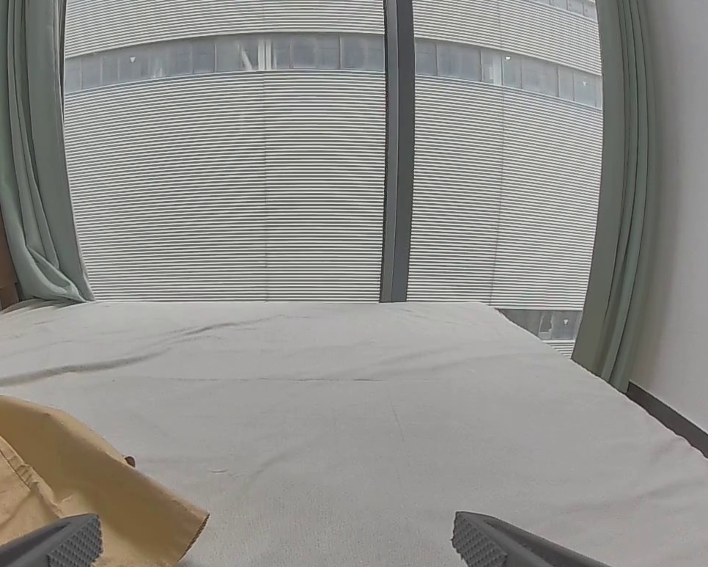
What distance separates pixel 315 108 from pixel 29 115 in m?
1.125

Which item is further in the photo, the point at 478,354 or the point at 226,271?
the point at 226,271

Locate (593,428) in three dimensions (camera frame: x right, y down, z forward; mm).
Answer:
(458, 252, 637)

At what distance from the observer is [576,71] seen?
1.484m

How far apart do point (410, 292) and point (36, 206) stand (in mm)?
1521

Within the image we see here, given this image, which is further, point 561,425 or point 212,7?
point 212,7

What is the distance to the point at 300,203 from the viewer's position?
1497 mm

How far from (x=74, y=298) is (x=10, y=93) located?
2.832ft

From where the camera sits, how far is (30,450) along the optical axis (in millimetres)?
323

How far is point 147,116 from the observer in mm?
1299

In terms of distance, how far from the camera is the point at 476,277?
1573 mm

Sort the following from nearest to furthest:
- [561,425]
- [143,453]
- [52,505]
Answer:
[52,505] < [143,453] < [561,425]

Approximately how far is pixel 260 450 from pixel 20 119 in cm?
150.8

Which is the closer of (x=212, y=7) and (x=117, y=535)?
(x=117, y=535)

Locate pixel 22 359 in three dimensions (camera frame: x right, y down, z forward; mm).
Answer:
(-827, 176, 712)

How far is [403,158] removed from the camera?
4.715 feet

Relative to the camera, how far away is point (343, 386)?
0.760 meters

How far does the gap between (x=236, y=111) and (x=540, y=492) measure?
149.9cm

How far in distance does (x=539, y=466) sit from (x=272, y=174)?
4.292 feet

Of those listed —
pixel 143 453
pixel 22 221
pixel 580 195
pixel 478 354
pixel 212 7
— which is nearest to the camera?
pixel 143 453

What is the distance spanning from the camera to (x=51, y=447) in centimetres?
32.9

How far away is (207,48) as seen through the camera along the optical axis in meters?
1.307

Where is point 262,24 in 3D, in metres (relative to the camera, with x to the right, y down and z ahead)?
(-0.317, -1.038, 1.340)
